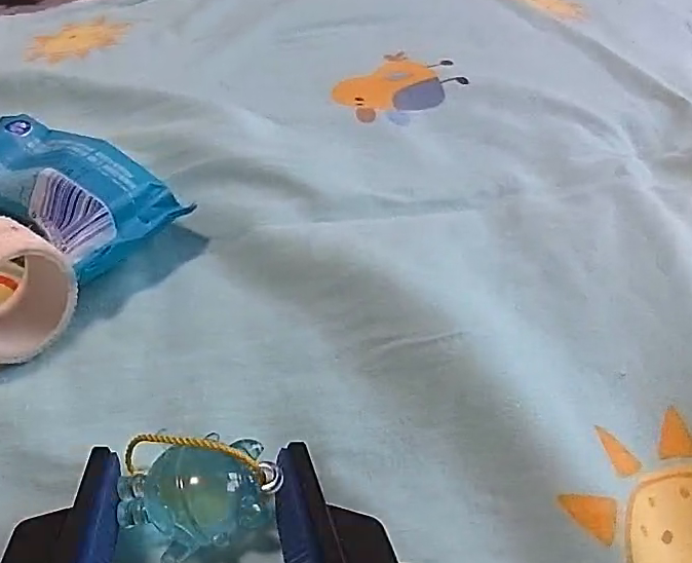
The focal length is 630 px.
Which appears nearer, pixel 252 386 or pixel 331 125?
pixel 252 386

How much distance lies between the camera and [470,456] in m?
0.124

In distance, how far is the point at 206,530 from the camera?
0.108 meters

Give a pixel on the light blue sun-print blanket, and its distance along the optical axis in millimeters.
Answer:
(451,275), 163 millimeters

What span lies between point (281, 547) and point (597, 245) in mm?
125

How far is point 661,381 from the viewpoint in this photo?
13.8cm

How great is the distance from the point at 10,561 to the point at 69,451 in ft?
0.181

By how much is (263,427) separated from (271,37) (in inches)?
8.90

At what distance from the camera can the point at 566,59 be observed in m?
0.290

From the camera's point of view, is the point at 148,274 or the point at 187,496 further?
the point at 148,274

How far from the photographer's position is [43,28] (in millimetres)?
326

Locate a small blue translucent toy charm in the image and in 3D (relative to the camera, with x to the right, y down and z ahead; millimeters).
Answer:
(193, 507), at (-27, 42, 109)

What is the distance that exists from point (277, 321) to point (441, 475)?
2.25 inches

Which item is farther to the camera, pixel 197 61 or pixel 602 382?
pixel 197 61

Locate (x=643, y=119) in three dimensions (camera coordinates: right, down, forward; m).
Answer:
(0.133, -0.070, 0.250)

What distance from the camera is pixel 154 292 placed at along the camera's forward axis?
16.4 cm

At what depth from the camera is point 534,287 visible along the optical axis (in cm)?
16.4

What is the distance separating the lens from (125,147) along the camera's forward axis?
214 millimetres

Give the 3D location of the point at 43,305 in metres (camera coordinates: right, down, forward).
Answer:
(-0.076, 0.006, 0.148)
